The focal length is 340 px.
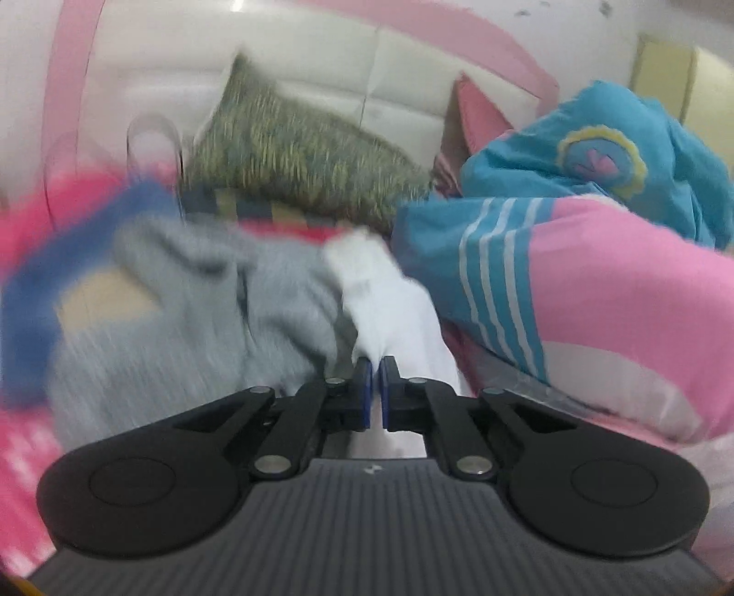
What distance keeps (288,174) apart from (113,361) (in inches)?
16.97

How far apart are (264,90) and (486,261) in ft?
1.643

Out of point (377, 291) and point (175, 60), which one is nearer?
point (377, 291)

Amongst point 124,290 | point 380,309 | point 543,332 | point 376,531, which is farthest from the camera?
point 543,332

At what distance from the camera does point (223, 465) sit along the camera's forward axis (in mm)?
55

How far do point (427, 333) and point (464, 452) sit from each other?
3.80 inches

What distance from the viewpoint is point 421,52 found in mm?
716

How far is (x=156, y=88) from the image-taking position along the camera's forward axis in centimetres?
50.5

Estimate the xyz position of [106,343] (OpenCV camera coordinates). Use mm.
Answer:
(-121, 27, 121)

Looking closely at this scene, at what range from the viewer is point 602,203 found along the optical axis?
9.79 inches

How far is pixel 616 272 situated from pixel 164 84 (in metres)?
0.775

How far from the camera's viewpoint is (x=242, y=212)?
0.495 metres

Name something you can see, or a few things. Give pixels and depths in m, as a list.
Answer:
- white garment [385,293]: 0.171 m
- green cushion [293,142]: 0.505 m

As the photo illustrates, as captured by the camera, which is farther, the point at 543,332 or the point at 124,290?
the point at 543,332

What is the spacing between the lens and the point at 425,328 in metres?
0.158

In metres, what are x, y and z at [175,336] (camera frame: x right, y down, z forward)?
(-0.103, 0.027, 0.158)

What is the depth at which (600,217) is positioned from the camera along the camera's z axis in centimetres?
23.2

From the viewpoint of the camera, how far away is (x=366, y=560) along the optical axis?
0.037 meters
